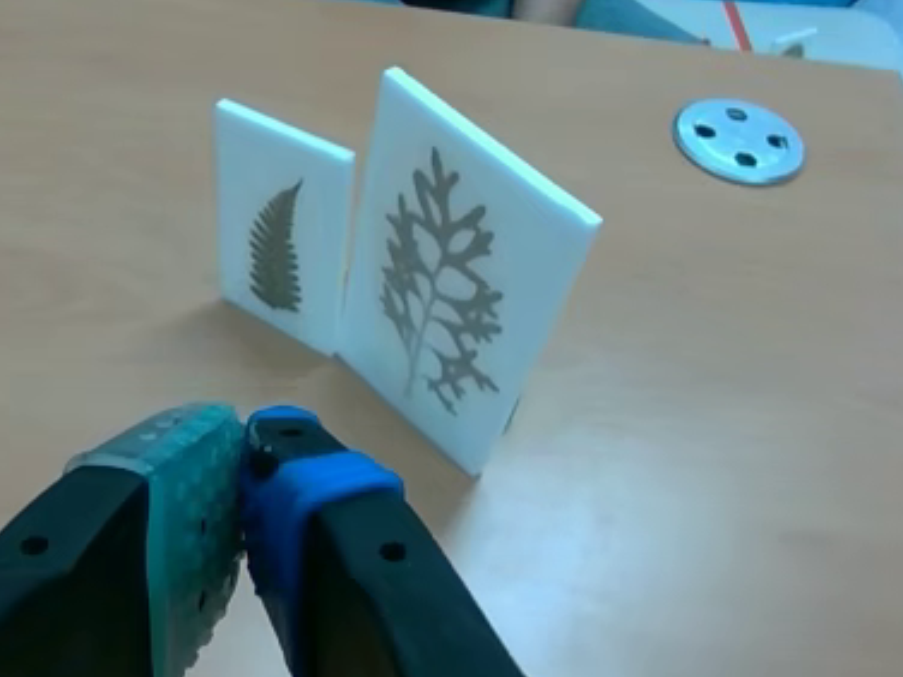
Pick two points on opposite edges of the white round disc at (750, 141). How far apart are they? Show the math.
True size ≈ 7.8 cm
Edge pixels: (676, 141), (803, 141)
Size in the image = 803 − 676 = 127 px
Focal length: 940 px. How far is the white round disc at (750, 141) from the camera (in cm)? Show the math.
Distance from the camera = focal length × true size / size in the image = 940 × 7.8 / 127 = 57.7 cm
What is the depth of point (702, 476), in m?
0.419
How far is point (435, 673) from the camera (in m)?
0.072
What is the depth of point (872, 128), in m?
0.575
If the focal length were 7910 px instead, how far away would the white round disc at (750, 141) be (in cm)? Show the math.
Distance from the camera = focal length × true size / size in the image = 7910 × 7.8 / 127 = 485.8 cm
